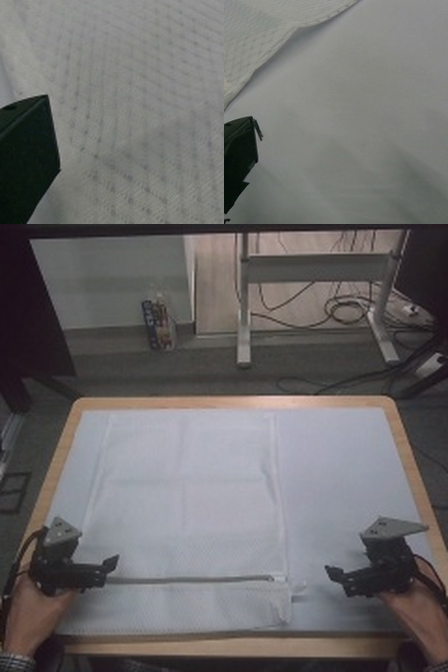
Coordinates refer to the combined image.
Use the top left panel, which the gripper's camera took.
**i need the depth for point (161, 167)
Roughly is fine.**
Approximately 13 centimeters.

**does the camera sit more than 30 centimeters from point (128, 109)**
Nope.

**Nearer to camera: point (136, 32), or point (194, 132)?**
Point (194, 132).

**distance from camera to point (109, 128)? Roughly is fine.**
Approximately 14 centimeters.

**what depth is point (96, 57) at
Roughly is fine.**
Approximately 15 centimeters.

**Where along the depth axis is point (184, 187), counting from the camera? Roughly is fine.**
Approximately 12 centimeters.

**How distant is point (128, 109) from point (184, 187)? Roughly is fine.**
Approximately 4 centimeters.

